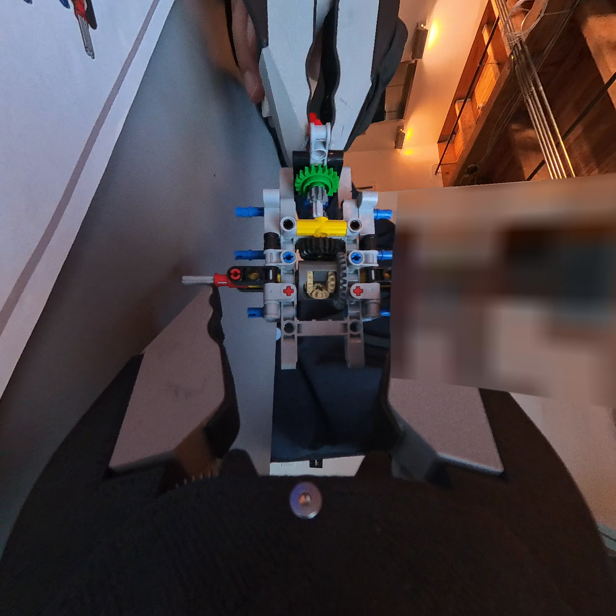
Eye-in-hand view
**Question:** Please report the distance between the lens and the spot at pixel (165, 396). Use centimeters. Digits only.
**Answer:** 7

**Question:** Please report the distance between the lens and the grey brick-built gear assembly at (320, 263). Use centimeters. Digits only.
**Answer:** 13

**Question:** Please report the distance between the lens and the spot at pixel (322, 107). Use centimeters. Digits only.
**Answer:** 16

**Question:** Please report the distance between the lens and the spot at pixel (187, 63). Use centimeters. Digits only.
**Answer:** 17

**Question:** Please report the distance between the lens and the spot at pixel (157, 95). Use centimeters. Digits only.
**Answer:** 14

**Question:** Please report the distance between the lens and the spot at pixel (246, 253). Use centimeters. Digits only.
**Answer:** 14

